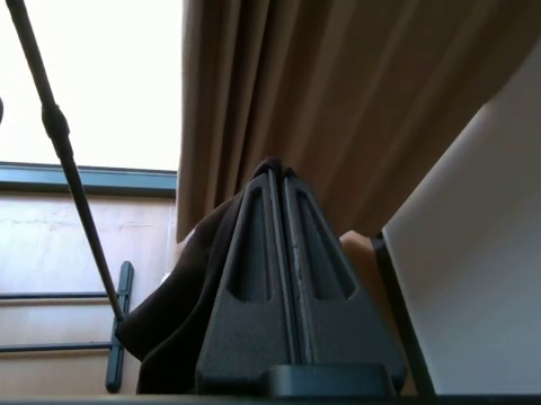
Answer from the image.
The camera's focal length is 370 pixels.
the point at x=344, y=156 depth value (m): 1.13
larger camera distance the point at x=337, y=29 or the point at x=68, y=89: point at x=68, y=89
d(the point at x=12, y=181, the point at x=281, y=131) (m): 1.10
